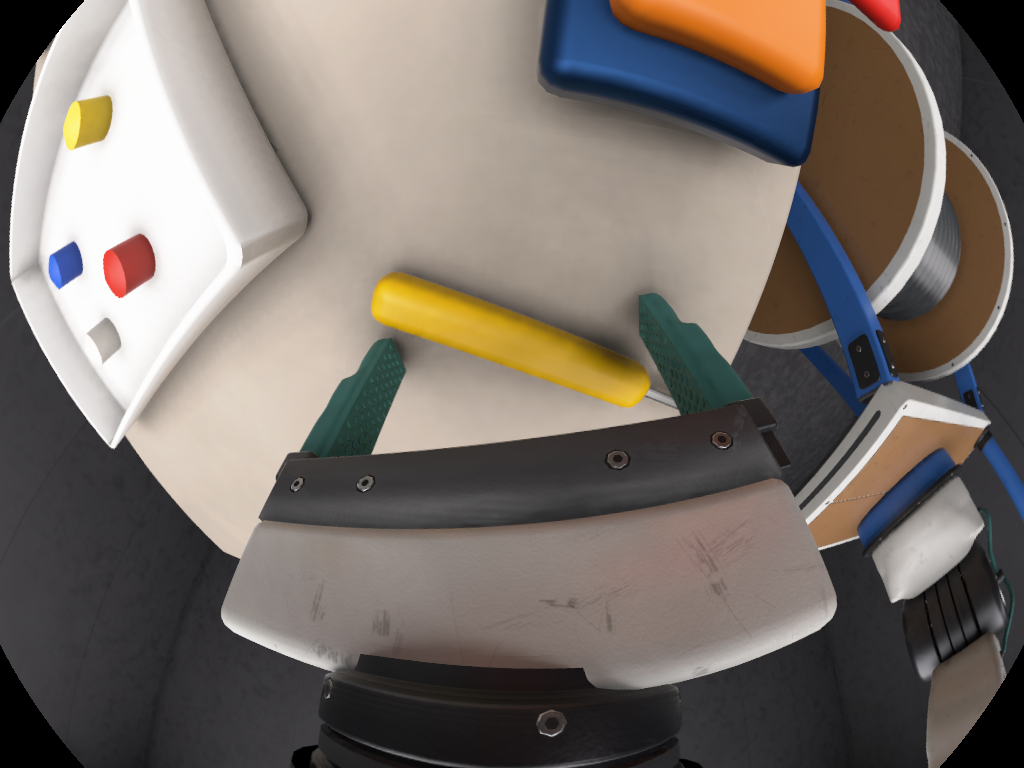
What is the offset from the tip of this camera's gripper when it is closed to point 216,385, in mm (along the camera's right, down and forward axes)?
(-209, 23, 31)

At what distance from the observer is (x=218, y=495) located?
285 mm

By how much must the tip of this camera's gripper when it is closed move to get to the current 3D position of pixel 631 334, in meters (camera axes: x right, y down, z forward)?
(0.055, -0.001, 0.002)

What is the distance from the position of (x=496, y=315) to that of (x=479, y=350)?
0.016 meters

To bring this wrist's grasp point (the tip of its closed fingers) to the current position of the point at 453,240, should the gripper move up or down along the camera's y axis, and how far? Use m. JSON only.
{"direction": "up", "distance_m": 0.035}

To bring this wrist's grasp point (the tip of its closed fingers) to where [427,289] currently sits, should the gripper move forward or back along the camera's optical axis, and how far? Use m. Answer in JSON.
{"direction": "back", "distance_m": 0.022}

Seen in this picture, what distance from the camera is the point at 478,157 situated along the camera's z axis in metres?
0.109

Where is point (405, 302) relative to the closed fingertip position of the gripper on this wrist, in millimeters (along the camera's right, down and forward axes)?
(-42, -9, -25)

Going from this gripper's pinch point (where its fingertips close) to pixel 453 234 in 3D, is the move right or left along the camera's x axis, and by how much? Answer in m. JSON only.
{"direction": "left", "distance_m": 0.024}

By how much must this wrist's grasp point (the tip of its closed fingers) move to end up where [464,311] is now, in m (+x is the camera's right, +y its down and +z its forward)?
(-0.019, -0.006, -0.020)

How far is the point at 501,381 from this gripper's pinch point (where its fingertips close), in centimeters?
3.1

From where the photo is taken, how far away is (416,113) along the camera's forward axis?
98mm

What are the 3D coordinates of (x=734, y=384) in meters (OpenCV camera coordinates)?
(0.062, 0.000, 0.083)

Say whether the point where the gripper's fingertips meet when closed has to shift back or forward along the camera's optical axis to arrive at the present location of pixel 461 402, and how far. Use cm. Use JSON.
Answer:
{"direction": "forward", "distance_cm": 3.1}

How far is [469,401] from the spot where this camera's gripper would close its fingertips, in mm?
49

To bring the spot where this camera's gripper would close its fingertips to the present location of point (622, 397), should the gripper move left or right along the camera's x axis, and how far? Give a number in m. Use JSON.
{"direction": "right", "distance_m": 0.049}

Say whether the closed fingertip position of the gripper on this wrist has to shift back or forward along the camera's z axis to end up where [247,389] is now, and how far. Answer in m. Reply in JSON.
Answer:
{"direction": "forward", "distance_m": 0.031}

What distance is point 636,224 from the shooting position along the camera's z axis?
0.402 ft

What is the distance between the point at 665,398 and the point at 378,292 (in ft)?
0.459
